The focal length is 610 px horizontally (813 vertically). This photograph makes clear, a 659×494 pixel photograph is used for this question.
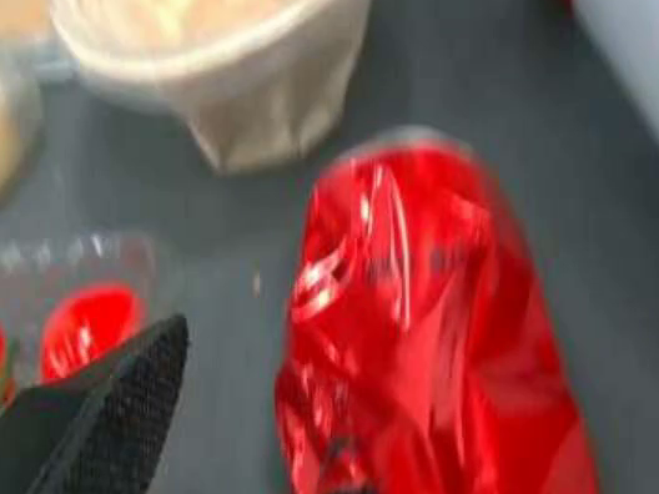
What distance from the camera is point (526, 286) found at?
0.506 feet

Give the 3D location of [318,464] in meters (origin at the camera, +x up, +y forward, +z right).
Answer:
(-0.037, 0.134, -0.002)

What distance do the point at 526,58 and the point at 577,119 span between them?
42 mm

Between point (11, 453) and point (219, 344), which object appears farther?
point (219, 344)

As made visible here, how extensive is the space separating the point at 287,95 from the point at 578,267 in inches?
4.54

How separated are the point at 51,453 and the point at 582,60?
24.5 cm

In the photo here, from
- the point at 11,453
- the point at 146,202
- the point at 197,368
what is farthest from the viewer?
the point at 146,202

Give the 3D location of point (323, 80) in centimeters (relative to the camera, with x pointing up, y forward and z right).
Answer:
(4.8, 24.2, -0.1)

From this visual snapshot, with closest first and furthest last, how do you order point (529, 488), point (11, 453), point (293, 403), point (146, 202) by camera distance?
point (11, 453) < point (529, 488) < point (293, 403) < point (146, 202)

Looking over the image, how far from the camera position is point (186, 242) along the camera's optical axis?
0.810 ft

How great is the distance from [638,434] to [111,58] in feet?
0.587

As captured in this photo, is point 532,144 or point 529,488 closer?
point 529,488

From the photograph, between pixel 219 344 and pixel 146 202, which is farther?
pixel 146 202

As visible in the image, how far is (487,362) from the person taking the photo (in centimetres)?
13.6

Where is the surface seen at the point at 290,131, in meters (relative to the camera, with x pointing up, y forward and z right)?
(0.035, 0.254, -0.015)

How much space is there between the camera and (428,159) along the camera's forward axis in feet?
0.533

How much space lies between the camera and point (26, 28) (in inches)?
16.02

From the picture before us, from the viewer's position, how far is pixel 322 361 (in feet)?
0.486

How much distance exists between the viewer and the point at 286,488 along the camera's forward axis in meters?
0.172

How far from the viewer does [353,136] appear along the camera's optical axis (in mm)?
264

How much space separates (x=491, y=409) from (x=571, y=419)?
0.075ft

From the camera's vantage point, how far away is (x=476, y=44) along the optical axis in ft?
0.940

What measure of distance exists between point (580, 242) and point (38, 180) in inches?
9.45
